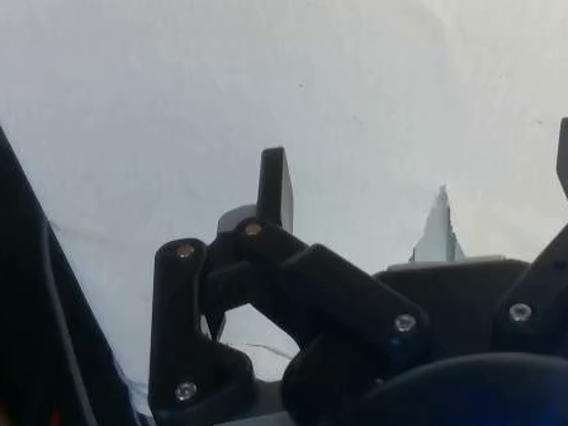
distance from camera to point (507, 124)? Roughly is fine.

64 centimetres

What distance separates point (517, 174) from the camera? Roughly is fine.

68 centimetres

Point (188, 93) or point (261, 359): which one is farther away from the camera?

Point (261, 359)

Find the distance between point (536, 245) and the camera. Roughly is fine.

74 centimetres

